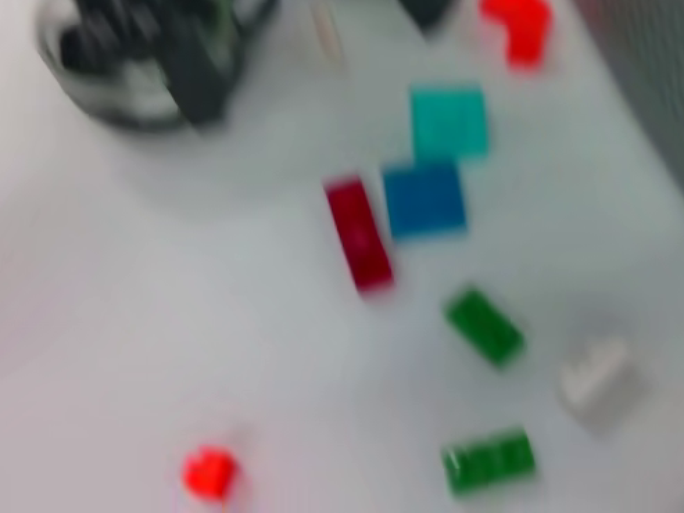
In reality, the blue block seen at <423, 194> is 3 cm wide.
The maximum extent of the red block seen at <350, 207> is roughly 5 cm.
